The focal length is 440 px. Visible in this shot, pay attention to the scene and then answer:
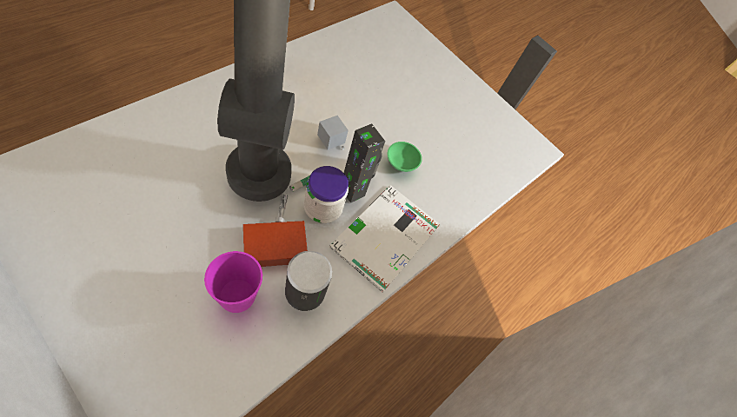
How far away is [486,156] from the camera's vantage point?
106.6cm

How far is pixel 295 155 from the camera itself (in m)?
0.957

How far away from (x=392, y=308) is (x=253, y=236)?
1.052 metres

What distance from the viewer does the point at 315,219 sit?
0.878 metres

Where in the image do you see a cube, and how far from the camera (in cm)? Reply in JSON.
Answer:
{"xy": [332, 132], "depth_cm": 95.0}

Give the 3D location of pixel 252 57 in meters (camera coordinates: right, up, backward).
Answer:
(-0.167, 0.217, -0.635)

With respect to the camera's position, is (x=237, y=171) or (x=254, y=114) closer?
(x=254, y=114)

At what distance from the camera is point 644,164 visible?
2.457m

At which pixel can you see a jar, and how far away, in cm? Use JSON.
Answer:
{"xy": [326, 194], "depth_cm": 81.1}

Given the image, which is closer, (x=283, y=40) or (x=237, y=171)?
(x=283, y=40)

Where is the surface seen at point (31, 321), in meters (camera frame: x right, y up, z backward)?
(-0.527, -0.178, -0.689)

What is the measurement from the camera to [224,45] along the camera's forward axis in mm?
2267

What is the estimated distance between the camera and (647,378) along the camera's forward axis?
634 mm

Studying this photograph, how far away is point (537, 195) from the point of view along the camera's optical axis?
2196 mm

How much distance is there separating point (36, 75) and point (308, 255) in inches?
77.32

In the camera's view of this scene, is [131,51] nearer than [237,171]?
No

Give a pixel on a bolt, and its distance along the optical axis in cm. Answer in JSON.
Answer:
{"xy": [282, 209], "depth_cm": 87.1}

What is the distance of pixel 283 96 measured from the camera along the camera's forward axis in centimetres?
72.2

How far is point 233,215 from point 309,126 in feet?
0.915

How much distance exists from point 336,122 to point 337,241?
27.3 centimetres

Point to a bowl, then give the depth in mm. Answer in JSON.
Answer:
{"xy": [404, 156], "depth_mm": 1011}
